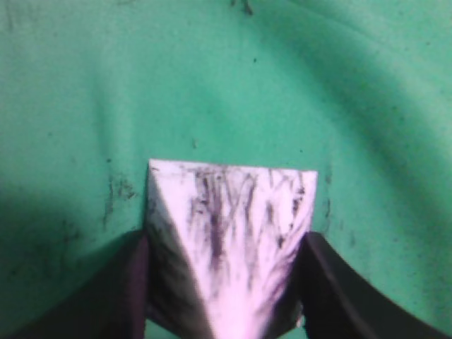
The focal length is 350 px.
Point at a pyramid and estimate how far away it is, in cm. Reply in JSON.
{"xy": [227, 226], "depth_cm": 10.5}
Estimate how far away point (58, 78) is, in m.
0.115
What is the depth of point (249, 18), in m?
0.115
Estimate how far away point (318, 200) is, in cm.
12.3
